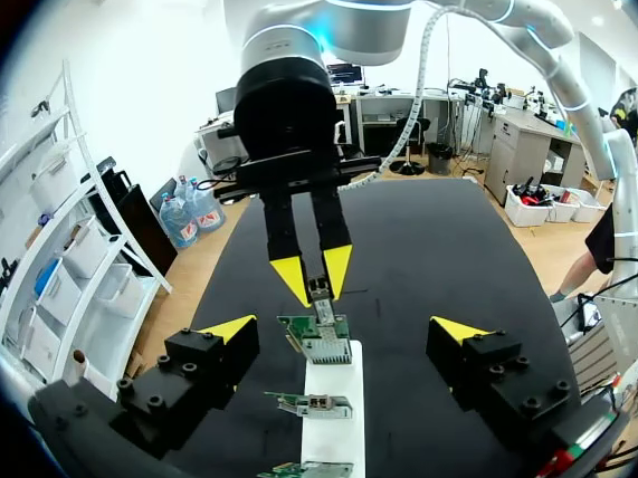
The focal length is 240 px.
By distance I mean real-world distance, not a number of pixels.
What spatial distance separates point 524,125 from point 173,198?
9.777 ft

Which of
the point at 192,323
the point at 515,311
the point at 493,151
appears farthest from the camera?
the point at 493,151

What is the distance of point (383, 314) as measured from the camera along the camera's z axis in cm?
35.3

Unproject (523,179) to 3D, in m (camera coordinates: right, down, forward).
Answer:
(1.662, -0.490, 1.338)

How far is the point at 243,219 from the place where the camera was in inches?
24.47

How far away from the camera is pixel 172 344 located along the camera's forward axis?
0.234 feet

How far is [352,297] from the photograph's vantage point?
15.28 inches

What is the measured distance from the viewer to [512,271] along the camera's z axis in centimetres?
34.2

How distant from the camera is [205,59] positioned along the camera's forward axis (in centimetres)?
213.2

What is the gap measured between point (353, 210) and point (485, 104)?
6.311 feet

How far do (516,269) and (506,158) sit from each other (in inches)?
65.70

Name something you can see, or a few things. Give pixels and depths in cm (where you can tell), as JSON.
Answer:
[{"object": "board", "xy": [321, 347], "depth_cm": 24.7}, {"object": "holder", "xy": [333, 437]}, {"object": "module", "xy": [323, 296], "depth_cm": 18.6}]

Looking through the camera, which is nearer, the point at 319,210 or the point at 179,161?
the point at 319,210

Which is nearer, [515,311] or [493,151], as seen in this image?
[515,311]

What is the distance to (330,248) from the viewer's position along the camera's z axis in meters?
0.180

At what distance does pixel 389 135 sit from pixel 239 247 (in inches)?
97.17

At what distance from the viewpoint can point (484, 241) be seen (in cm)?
41.3

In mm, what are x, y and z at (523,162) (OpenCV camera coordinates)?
(1589, -603, 1249)
